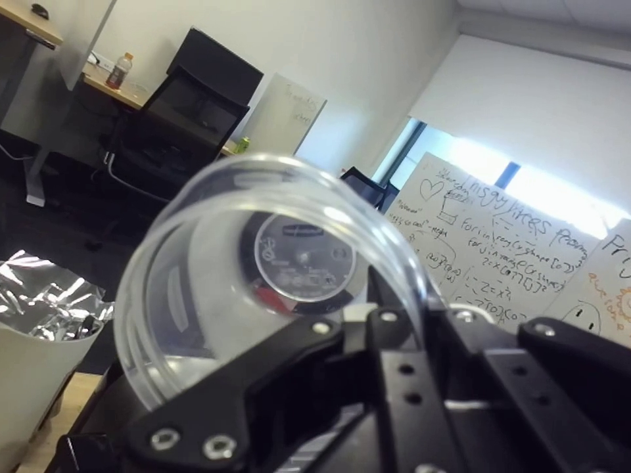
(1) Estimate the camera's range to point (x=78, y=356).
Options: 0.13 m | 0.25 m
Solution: 0.25 m
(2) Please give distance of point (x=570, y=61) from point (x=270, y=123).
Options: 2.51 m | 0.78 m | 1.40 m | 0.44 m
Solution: 2.51 m
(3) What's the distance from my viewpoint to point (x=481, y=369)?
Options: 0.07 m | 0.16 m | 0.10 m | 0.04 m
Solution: 0.10 m
